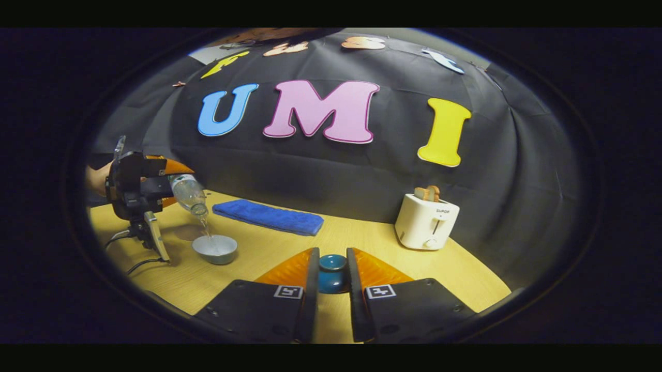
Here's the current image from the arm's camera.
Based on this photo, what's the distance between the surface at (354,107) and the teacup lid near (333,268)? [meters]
Approx. 0.563 m.
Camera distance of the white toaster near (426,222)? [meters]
Approx. 0.338 m.
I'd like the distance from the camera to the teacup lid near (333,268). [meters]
Approx. 0.114 m.
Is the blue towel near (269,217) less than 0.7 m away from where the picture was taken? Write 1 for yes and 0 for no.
1
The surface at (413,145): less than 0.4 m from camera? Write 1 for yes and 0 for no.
0
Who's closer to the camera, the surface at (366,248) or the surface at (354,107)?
The surface at (366,248).
